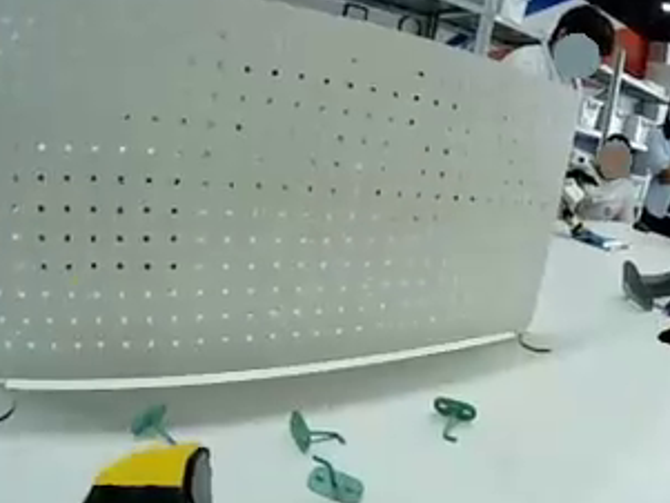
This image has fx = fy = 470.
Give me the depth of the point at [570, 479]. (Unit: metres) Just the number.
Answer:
0.350
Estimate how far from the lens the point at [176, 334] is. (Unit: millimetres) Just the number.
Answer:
443
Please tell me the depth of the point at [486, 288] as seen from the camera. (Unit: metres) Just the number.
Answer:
0.596
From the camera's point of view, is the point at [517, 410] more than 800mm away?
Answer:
no
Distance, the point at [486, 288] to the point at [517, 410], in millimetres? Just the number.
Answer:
183
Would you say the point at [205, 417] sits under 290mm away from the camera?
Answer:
no
